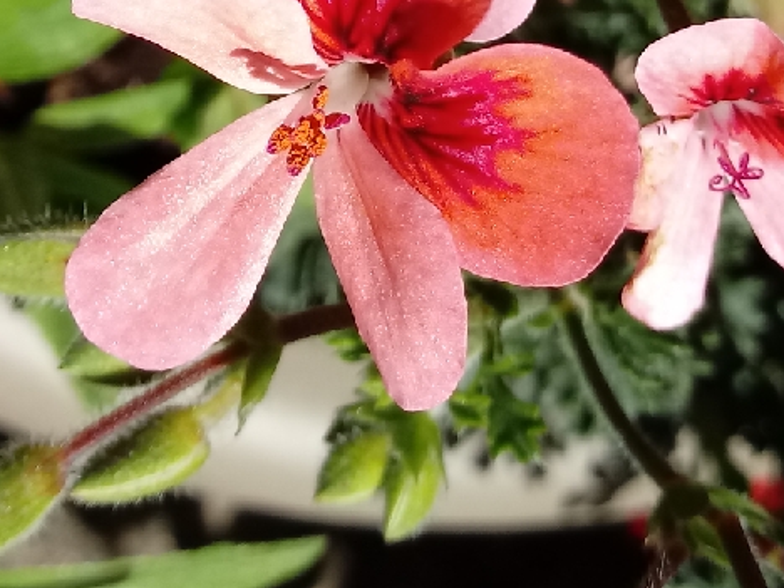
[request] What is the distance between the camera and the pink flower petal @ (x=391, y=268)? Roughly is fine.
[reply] 0.13 m
